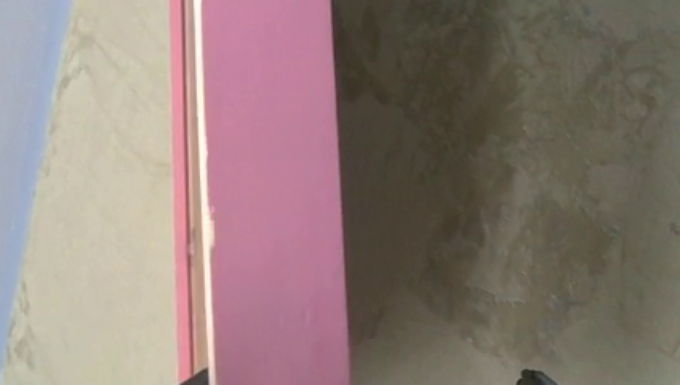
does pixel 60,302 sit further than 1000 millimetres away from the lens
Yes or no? no
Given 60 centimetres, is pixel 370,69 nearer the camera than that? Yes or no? yes
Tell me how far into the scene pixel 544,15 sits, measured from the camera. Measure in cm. Somewhere near 28.6 centimetres.
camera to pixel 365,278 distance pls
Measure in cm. That's 33.9 centimetres.
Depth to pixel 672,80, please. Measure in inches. I'd estimate 9.7 inches.
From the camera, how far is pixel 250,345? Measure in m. I'd estimate 0.096 metres.
